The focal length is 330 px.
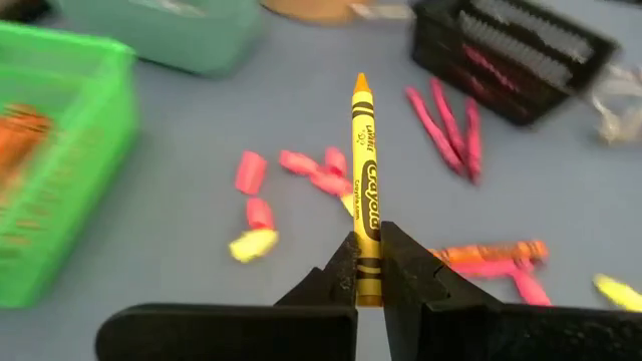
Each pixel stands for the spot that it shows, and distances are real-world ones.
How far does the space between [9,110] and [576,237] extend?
39.2 centimetres

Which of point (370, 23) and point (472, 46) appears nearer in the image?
point (472, 46)

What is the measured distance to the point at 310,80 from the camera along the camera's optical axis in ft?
0.916

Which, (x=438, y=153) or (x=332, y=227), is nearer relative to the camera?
(x=332, y=227)

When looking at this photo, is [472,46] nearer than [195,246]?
No

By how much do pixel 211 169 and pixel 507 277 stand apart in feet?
0.659

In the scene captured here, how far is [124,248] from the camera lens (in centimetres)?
18.0

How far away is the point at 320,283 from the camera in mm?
65

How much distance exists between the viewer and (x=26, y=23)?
26.5cm

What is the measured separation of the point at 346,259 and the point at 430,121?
21.2cm

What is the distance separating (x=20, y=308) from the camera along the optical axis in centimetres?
15.8

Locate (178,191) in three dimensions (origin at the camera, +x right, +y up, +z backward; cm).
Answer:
(-9.2, -0.5, -20.4)

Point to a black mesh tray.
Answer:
[522, 54]

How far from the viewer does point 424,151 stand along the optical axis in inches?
9.84

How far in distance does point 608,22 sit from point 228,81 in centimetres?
48.2

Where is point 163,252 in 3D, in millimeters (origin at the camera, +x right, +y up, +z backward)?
(-91, -38, -182)

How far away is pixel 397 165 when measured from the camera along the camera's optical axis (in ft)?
0.784

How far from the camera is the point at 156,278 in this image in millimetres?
174

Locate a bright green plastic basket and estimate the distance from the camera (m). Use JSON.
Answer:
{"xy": [50, 150], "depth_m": 0.144}
